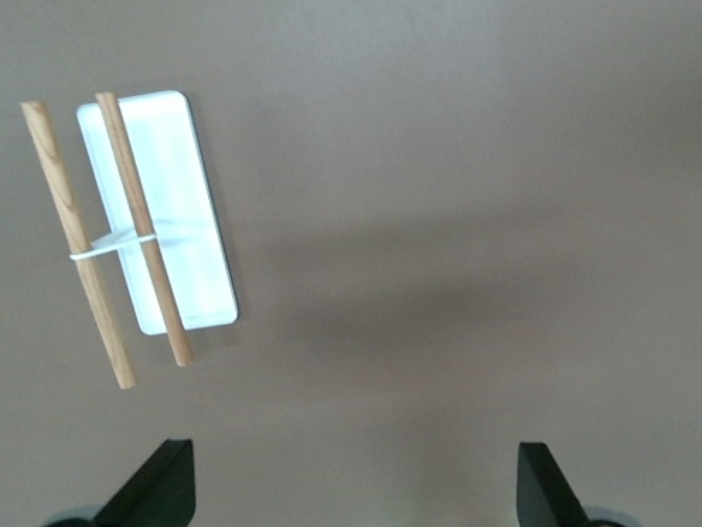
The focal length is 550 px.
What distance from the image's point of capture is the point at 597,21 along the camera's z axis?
482 millimetres

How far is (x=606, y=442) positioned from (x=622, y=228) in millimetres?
256

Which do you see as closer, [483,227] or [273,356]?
[483,227]

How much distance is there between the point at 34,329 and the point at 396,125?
0.446 metres

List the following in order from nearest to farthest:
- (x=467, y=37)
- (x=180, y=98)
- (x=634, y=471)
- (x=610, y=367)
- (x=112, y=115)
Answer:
(x=112, y=115) < (x=467, y=37) < (x=180, y=98) < (x=610, y=367) < (x=634, y=471)

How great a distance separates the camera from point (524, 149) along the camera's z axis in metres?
0.523

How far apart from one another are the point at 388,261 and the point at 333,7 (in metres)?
0.249

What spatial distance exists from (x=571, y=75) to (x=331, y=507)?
0.551 m

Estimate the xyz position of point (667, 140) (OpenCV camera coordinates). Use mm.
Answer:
(311, -120, 510)

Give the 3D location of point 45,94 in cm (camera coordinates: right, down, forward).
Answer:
(-29.1, -16.2, 54.0)

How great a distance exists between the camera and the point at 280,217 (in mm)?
562

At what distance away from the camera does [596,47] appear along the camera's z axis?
489 millimetres

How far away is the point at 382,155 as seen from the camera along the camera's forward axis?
1.755 ft

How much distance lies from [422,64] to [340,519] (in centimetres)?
52.9

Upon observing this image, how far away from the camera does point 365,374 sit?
2.002 ft

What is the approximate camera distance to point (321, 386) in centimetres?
61.8

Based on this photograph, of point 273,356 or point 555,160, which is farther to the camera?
point 273,356

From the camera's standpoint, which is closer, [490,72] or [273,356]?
[490,72]

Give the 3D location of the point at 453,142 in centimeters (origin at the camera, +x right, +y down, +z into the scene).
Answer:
(10.1, -11.8, 52.6)

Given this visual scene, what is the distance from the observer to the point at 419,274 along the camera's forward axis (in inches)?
22.45

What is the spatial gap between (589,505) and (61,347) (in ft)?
2.081

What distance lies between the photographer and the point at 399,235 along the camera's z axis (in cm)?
55.9

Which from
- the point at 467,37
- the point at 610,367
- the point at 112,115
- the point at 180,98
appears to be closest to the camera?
the point at 112,115
